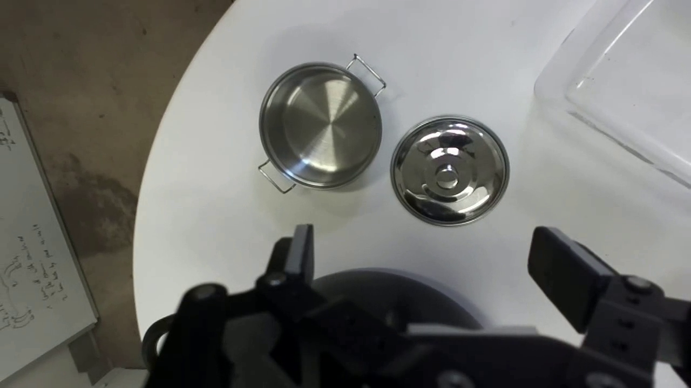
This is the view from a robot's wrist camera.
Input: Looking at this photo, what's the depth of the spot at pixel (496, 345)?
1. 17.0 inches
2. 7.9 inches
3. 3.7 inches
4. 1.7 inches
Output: 3.
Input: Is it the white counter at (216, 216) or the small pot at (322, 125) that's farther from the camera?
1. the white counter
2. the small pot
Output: 1.
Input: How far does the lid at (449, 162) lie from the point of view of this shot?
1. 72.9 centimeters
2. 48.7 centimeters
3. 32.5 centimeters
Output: 3.
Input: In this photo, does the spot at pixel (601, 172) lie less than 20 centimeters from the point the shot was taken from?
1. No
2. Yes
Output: 1.
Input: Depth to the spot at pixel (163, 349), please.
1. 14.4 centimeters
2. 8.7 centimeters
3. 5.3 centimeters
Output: 2.
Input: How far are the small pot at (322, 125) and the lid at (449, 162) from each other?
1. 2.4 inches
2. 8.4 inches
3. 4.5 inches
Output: 3.
